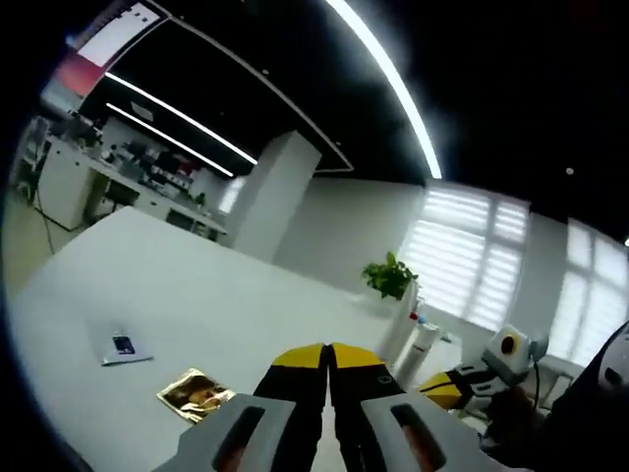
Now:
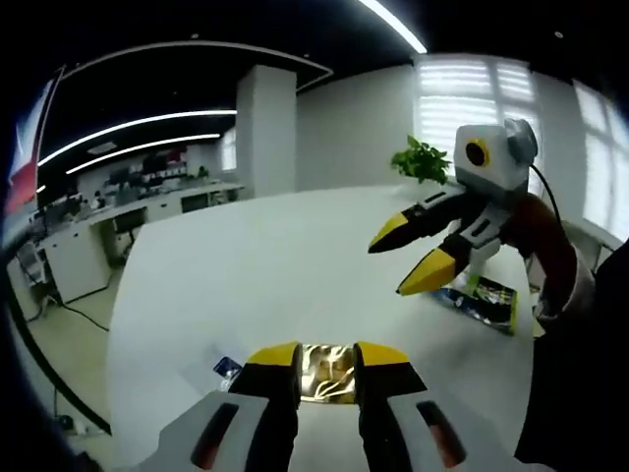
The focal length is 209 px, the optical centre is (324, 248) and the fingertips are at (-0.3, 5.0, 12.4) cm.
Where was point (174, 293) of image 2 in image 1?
[120, 271]
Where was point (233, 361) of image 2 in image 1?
[130, 343]
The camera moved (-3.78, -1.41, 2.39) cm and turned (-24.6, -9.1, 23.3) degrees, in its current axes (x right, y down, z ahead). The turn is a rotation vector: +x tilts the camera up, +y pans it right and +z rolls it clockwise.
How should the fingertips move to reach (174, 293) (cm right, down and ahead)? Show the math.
Same point in image 1: (120, 271)
Lens distortion: too large to triangulate
Depth by eye ≈ 25.2 cm
Right of the camera ≈ -22.8 cm
Down from the camera ≈ 6.8 cm
Offset = (right, down, depth) − fingertips = (-22.8, 6.8, 25.2) − (-0.3, 5.0, 12.4) = (-22.5, 1.8, 12.8) cm
If I closed now, would that point be between the fingertips? no
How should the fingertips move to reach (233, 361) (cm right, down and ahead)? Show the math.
Same point in image 1: (130, 343)
Lens distortion: too large to triangulate
Depth by eye ≈ 16.1 cm
Right of the camera ≈ -8.5 cm
Down from the camera ≈ 10.5 cm
Offset = (right, down, depth) − fingertips = (-8.5, 10.5, 16.1) − (-0.3, 5.0, 12.4) = (-8.2, 5.5, 3.7) cm
If I closed now, would that point be between the fingertips? no
